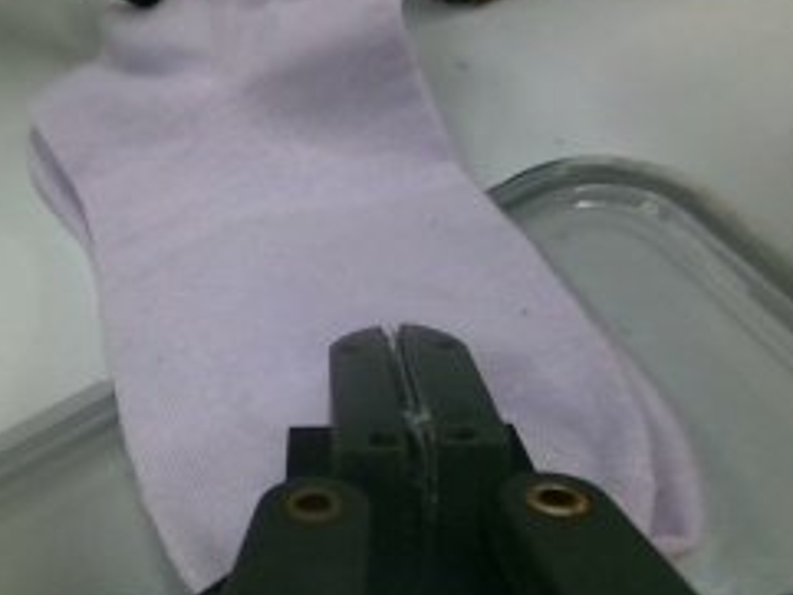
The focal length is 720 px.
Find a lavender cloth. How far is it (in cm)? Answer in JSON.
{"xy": [268, 202], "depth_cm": 15.8}
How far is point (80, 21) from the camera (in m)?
0.218
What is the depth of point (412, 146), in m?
0.159
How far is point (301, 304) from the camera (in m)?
0.128
